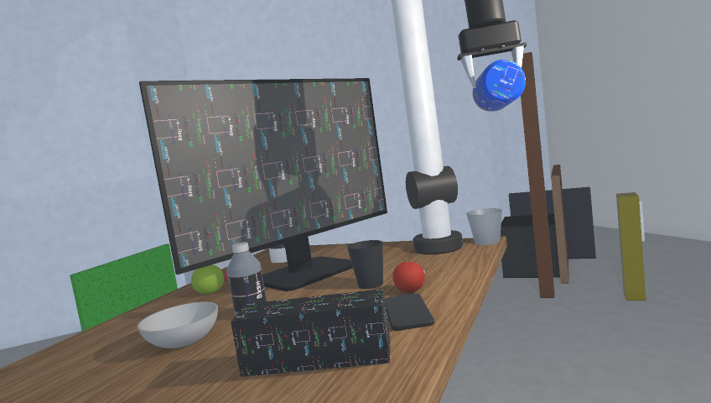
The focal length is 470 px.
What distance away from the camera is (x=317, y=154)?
1165 millimetres

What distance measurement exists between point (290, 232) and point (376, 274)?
10.32 inches

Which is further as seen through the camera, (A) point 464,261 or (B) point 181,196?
(A) point 464,261

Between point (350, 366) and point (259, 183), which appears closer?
point (350, 366)

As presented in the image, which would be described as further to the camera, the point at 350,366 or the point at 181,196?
the point at 181,196

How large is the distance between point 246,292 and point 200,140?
1.080ft

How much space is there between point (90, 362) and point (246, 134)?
0.526m

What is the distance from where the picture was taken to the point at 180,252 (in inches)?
36.71

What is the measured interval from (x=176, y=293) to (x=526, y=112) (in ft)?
6.752

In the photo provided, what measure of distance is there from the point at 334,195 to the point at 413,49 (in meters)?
0.407

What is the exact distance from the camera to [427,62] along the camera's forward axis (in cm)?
113.7

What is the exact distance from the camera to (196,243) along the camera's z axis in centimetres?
95.5

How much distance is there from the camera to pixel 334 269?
43.77 inches

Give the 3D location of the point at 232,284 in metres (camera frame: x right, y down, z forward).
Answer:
(-0.229, 0.154, 0.874)

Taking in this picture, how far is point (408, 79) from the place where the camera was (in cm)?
113.9

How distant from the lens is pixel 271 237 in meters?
1.074

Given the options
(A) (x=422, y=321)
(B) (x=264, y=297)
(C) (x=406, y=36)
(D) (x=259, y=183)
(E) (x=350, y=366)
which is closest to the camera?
(E) (x=350, y=366)

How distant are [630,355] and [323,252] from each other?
141.1 centimetres

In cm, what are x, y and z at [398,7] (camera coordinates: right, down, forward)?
(10.4, -46.4, 112.4)

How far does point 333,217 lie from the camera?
1198 mm

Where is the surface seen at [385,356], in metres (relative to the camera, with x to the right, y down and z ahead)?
(0.040, 0.206, 0.624)

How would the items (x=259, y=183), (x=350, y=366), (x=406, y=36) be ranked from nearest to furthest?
(x=350, y=366)
(x=259, y=183)
(x=406, y=36)

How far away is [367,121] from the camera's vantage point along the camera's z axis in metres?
1.282
